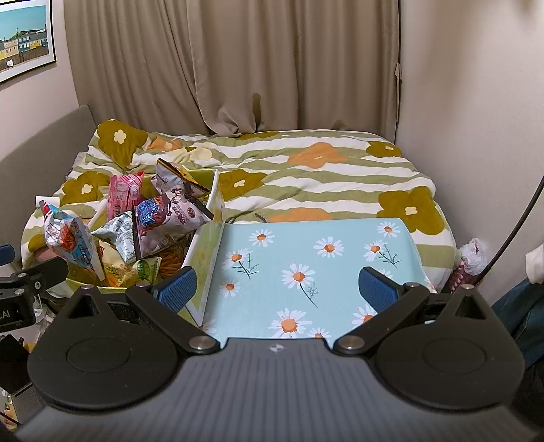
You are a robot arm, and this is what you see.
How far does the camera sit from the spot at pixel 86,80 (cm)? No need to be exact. roughly 120 centimetres
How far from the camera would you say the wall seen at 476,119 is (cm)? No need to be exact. roughly 72 centimetres
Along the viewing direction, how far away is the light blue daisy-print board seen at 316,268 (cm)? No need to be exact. roughly 46 centimetres
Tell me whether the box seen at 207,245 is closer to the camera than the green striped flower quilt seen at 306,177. yep
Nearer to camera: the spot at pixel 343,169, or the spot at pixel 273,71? the spot at pixel 343,169
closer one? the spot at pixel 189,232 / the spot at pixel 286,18 the spot at pixel 189,232
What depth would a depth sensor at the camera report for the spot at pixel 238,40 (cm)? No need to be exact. roughly 117 centimetres
